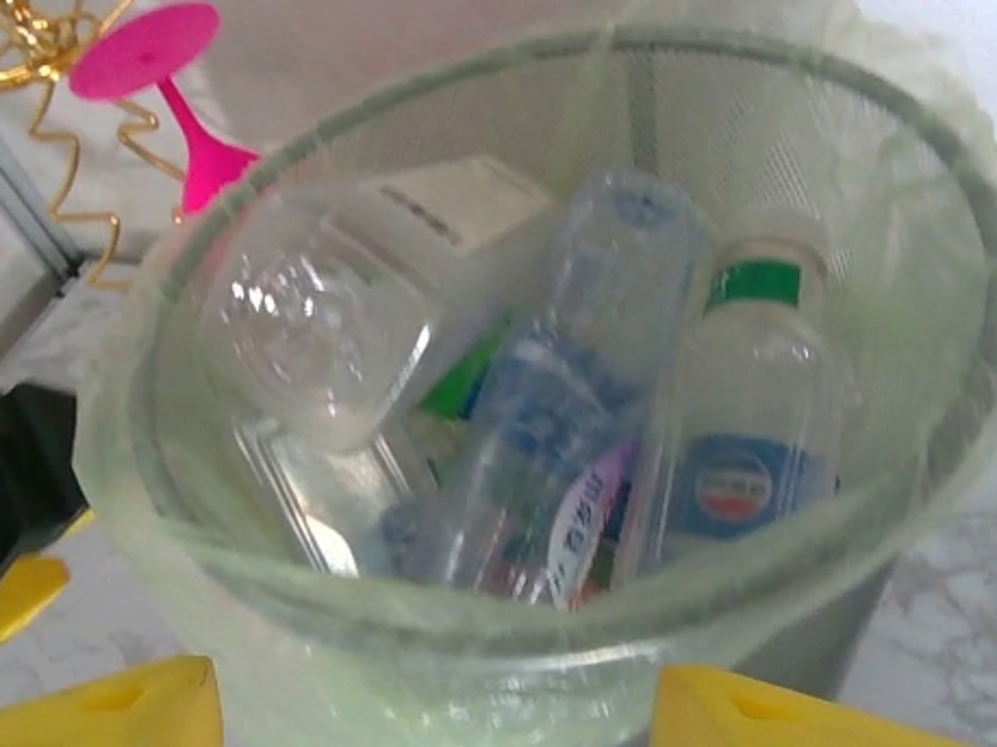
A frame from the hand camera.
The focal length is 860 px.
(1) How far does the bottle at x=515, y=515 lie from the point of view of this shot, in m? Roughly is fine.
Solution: 0.25 m
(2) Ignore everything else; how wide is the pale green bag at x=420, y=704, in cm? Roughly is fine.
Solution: 27 cm
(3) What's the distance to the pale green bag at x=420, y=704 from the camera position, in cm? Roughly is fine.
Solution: 18 cm
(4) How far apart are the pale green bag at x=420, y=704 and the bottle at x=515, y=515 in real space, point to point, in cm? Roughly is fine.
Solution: 8 cm
